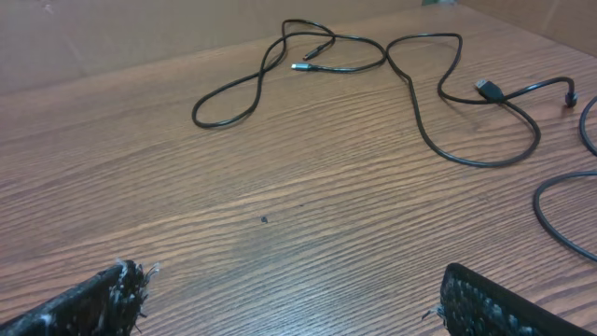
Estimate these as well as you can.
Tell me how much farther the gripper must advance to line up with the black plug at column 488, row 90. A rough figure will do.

31 centimeters

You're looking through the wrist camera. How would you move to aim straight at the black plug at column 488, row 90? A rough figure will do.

right 24 centimeters; up 0 centimeters

